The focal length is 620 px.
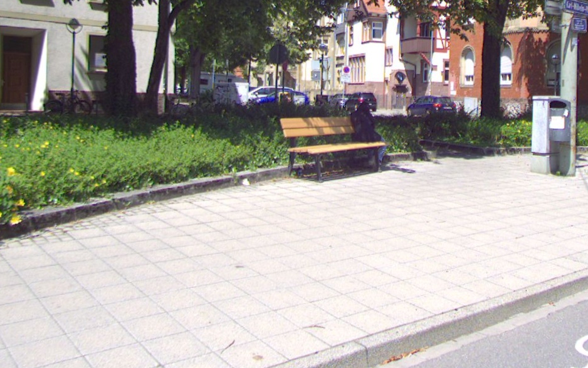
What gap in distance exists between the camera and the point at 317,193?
25.2ft

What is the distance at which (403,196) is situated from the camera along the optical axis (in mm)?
7785

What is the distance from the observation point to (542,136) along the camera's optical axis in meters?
10.7

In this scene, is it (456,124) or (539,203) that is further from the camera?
(456,124)

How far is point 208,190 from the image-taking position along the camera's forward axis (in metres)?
7.68

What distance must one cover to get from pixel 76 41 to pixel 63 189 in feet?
75.6

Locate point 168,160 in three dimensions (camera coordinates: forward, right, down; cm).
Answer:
(756, -148, -28)

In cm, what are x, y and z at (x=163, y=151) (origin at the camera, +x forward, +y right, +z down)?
(775, -160, -40)

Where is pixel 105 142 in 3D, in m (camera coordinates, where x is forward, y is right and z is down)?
(7.57, -2.25, -0.49)

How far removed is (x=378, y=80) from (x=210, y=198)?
54.4 metres

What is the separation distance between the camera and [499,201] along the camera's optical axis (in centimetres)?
772

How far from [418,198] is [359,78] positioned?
5582 cm

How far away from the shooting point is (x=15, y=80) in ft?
87.2

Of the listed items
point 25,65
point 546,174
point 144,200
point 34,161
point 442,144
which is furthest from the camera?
point 25,65

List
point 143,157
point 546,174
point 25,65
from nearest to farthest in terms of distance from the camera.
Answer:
point 143,157, point 546,174, point 25,65

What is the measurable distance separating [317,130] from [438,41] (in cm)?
4721

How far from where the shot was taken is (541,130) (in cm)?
1076

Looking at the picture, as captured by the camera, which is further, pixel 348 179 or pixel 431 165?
pixel 431 165

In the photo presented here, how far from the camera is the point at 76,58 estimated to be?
89.6 feet

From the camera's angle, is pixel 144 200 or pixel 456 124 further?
pixel 456 124

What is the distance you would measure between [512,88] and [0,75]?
88.9ft

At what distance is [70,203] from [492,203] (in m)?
4.85

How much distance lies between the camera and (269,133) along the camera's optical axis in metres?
9.92
